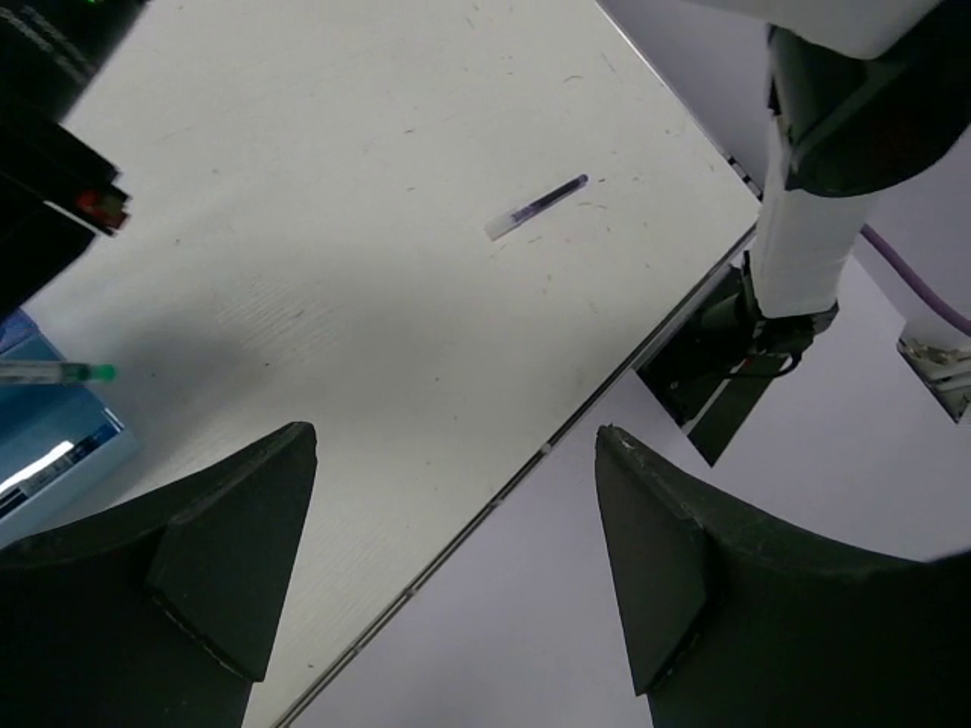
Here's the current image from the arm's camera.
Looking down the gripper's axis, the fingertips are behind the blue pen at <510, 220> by 38.8 centimeters.
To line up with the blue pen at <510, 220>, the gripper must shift right.
